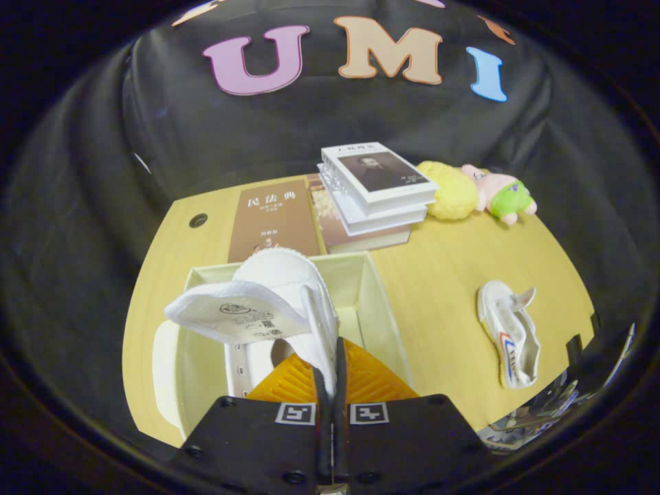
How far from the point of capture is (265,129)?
2.067 ft

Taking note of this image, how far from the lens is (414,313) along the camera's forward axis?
0.351 m

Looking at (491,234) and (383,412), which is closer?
(383,412)

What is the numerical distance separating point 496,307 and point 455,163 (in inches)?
28.41

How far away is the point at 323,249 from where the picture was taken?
17.40 inches

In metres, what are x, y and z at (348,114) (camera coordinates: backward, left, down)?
(-0.616, -0.059, -0.502)

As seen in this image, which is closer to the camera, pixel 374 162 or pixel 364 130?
pixel 374 162

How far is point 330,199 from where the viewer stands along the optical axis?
48.8 cm

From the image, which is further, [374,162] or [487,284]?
[374,162]

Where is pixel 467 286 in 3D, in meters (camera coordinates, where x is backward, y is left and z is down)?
(-0.376, -0.269, 0.085)

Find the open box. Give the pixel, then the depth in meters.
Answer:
[381,302], 0.191 meters

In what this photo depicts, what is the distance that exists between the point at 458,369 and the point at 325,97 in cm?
85.5

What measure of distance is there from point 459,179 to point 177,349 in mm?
608

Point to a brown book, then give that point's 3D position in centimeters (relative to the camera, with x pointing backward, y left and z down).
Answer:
[275,216], at (-45.9, 11.4, -7.4)

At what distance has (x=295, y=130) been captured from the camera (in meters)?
0.650

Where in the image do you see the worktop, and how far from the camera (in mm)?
(440,275), 398 mm

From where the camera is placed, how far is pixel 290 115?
23.64 inches

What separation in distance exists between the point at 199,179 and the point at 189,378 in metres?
0.833

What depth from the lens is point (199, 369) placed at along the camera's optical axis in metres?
0.159

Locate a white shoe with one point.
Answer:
(275, 302)

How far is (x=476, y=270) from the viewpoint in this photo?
1.307 feet
